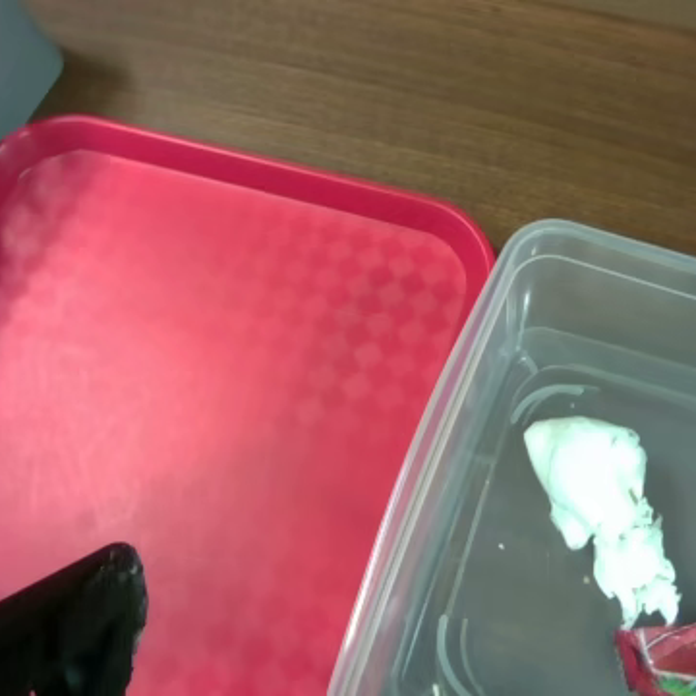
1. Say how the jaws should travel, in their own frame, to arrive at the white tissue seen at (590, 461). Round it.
right 0.06 meters / down 0.08 meters / forward 0.14 meters
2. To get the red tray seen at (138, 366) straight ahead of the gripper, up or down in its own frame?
down
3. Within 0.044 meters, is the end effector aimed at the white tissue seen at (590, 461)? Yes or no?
no
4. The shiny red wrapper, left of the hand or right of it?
right
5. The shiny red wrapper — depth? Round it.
~0.24 meters
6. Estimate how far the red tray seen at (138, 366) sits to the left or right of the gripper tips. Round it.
left 0.15 meters
